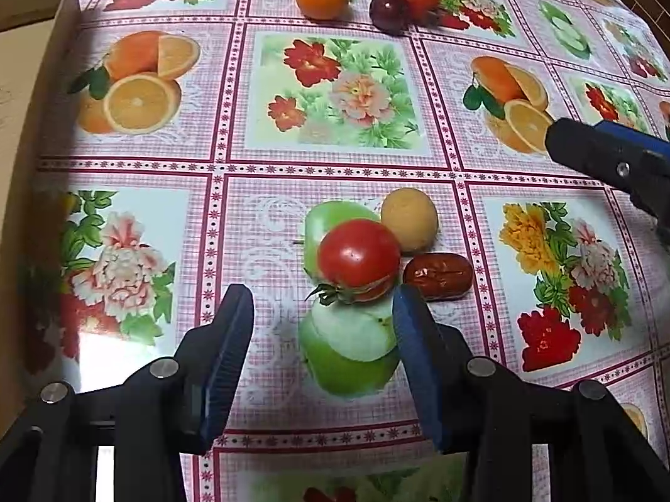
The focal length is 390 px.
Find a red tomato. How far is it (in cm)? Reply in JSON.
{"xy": [359, 259], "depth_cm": 14.0}
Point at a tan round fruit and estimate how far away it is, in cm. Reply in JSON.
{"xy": [409, 220], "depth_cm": 15.8}
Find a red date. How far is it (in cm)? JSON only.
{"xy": [439, 276], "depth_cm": 15.2}
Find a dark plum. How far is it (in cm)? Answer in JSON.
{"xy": [389, 12], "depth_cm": 24.0}
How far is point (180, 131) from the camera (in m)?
0.188
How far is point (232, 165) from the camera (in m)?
0.183
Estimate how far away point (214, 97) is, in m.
0.202
